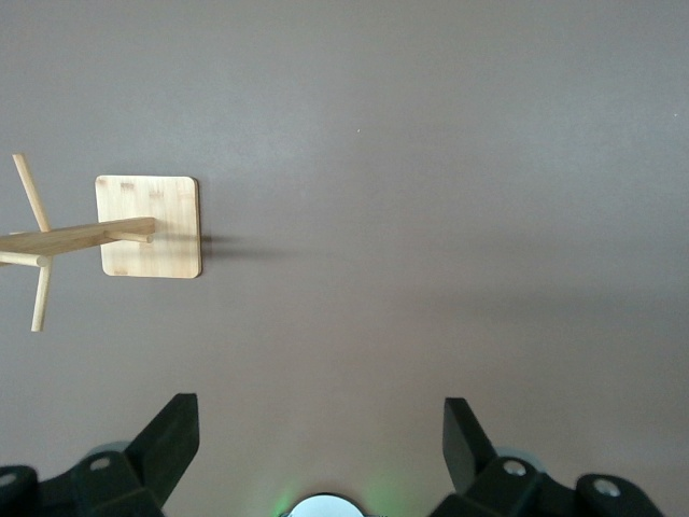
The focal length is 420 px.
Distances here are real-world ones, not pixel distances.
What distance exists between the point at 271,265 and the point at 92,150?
0.33 m

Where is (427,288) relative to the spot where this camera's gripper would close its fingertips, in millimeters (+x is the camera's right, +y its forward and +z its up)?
(136, 493, 23)

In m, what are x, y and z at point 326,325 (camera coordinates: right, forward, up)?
(-0.034, 0.677, -0.101)

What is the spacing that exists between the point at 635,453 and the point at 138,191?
2.996ft

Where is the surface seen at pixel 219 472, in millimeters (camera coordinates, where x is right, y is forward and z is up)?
(-229, 737, -372)

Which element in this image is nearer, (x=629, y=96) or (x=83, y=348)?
(x=629, y=96)

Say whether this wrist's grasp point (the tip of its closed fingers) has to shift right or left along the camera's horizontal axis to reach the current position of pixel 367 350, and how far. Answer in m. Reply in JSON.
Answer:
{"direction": "right", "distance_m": 0.043}

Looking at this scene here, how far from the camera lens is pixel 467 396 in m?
0.69

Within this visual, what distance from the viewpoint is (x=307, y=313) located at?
2.215 feet

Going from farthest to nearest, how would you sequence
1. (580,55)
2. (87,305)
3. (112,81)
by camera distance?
(87,305) > (112,81) > (580,55)

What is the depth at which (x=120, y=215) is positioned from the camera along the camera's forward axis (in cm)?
65.2

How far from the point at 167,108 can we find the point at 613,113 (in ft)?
2.16

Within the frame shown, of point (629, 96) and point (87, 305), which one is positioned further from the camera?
point (87, 305)

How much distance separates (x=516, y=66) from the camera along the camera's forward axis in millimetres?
592

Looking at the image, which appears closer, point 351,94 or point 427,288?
point 351,94

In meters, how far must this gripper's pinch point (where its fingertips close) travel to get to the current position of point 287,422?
0.59

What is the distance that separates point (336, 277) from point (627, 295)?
1.488 feet

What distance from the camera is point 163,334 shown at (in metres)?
0.69

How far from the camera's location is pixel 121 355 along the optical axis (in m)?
0.70

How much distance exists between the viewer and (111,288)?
685 mm

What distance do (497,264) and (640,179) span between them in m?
0.24

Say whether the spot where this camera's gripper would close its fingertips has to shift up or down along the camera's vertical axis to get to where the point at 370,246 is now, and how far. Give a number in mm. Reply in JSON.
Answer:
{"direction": "up", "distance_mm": 89}

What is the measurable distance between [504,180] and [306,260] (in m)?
0.32

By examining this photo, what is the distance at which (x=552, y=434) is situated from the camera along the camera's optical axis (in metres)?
0.69

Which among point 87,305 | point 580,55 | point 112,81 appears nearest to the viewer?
point 580,55

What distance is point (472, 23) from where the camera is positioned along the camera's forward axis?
1.920ft

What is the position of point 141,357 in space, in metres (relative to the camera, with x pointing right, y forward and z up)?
(-0.350, 0.704, -0.159)
